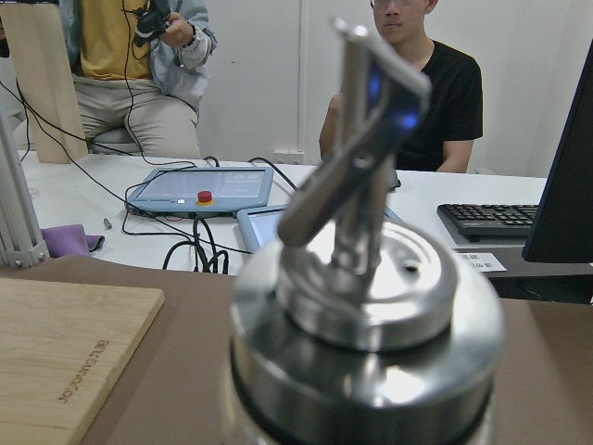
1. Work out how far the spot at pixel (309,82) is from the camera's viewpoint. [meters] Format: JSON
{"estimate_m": 2.239}
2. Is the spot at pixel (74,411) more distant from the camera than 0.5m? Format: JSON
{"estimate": false}
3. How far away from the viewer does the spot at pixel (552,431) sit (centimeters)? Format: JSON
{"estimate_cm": 33.5}
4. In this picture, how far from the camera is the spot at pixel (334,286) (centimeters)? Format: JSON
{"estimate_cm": 13.6}
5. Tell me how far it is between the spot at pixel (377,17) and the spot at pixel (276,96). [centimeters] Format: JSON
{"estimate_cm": 107.6}
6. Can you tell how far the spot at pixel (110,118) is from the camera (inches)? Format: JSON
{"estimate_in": 58.7}
